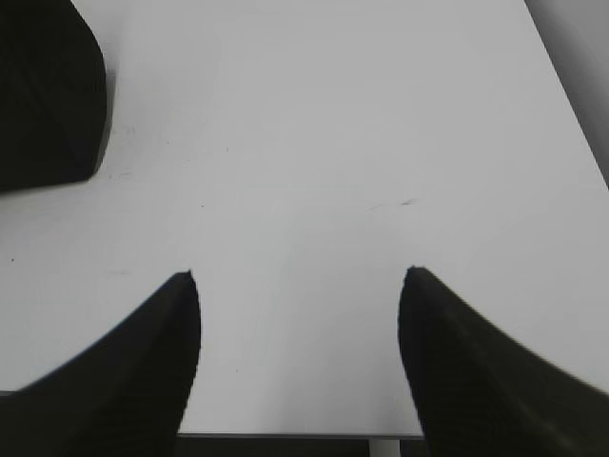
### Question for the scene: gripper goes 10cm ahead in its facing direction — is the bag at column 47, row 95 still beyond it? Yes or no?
yes

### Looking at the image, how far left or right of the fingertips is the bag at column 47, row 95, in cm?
left: 18.7cm

